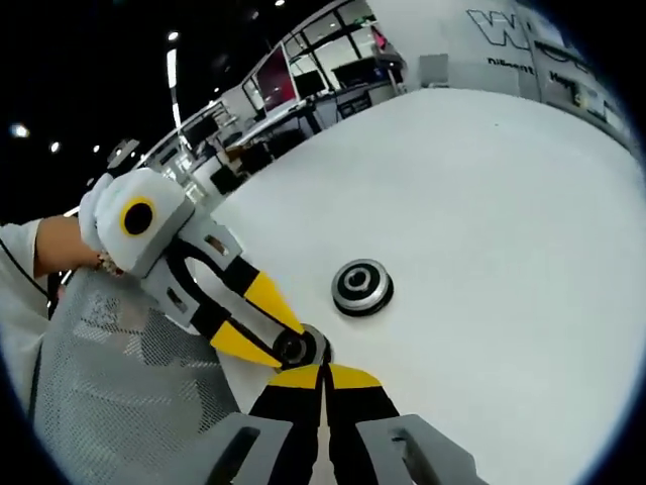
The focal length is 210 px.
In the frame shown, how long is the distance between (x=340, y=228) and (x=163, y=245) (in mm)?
170

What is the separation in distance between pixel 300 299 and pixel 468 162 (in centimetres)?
27.0

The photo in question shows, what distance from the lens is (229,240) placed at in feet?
0.48

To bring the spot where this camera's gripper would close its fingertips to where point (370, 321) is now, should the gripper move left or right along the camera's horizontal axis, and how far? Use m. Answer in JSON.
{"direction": "right", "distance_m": 0.028}

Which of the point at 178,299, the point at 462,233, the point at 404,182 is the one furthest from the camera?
the point at 404,182

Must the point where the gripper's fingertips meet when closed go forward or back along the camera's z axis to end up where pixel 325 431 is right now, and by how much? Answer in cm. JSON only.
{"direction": "back", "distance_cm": 2.4}

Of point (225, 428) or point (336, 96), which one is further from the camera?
point (336, 96)

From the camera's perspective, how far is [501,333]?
0.307ft

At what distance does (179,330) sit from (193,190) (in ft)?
15.73

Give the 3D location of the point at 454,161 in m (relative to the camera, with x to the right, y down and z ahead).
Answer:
(0.175, -0.132, 0.227)

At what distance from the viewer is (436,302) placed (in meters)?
0.13

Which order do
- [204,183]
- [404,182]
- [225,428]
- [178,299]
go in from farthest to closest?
[204,183]
[404,182]
[178,299]
[225,428]

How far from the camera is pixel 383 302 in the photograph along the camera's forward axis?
0.14 meters

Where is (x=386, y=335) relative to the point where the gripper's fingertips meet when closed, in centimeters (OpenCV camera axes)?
(3.6, -1.1, 0.6)

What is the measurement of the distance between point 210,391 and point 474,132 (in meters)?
0.53

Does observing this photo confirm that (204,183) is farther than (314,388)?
Yes

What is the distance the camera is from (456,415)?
0.254 ft

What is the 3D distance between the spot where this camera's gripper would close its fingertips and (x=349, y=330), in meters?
0.03

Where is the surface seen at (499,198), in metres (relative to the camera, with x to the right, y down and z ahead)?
(0.178, -0.062, 0.158)

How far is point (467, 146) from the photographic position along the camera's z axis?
239mm

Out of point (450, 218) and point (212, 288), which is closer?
point (450, 218)

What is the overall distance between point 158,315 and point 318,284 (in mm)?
203

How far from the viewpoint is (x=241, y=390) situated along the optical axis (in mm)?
144

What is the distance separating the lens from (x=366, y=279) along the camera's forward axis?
0.472 ft

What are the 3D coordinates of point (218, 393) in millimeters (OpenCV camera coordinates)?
(-101, 128, 156)

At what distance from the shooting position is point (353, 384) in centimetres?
7.8

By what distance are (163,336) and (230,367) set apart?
99 millimetres
